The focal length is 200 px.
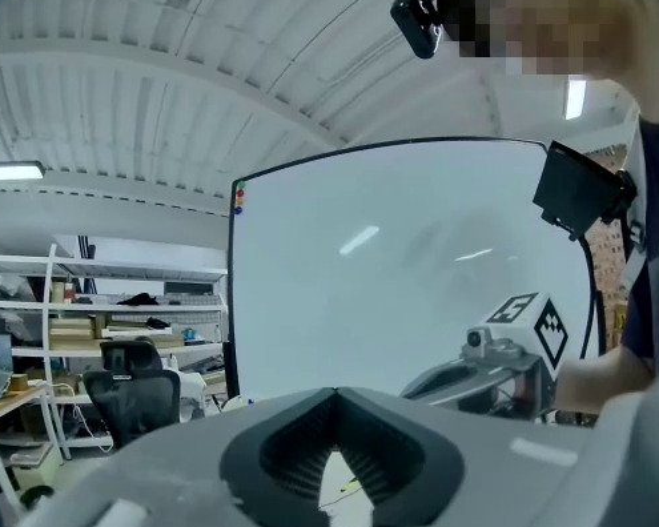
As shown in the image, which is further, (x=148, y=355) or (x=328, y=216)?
(x=148, y=355)

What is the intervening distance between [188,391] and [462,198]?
6.010 ft

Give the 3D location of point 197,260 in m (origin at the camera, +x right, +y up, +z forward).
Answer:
(-2.600, 0.114, 3.568)

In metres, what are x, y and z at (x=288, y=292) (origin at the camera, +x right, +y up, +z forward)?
(-0.115, -0.079, 0.545)

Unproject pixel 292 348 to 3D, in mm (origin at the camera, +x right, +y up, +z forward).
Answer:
(-101, -227, 505)

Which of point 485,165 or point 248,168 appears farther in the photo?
point 248,168

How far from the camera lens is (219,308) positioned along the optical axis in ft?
6.66

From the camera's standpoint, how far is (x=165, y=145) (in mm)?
1483

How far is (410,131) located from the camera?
5.819 ft

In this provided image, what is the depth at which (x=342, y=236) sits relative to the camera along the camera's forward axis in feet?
1.80

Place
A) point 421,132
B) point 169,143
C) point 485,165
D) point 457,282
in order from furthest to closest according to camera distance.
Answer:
1. point 421,132
2. point 169,143
3. point 485,165
4. point 457,282

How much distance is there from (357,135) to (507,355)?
2182 mm

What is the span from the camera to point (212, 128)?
58.28 inches

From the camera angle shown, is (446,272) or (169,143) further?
(169,143)

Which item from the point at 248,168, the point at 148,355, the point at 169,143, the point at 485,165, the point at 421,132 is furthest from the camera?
the point at 248,168

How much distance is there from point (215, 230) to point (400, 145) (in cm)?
292.6

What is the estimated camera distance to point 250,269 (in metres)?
0.59

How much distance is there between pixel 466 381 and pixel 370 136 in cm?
221.6

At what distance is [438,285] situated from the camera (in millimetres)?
465

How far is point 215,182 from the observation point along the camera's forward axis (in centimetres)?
216.4

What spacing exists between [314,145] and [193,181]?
149.2cm

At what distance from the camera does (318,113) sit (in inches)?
61.63

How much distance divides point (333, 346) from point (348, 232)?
308mm
